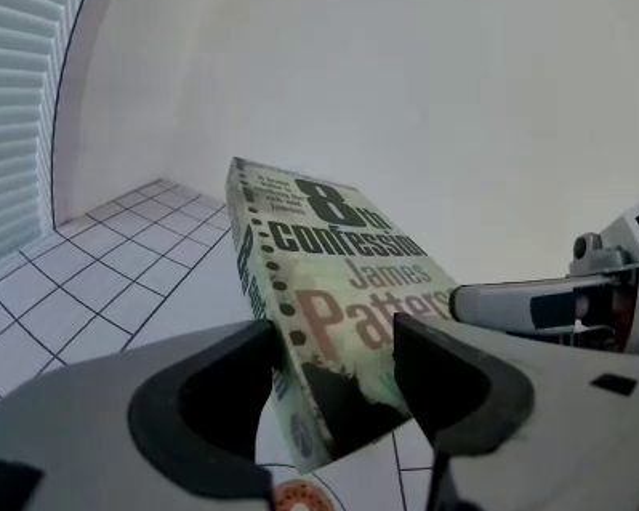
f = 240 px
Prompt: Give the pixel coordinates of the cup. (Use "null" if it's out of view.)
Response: null

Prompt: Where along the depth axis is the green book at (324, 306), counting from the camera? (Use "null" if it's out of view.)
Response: 10.8 cm.

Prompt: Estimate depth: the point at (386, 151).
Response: 48.6 cm.

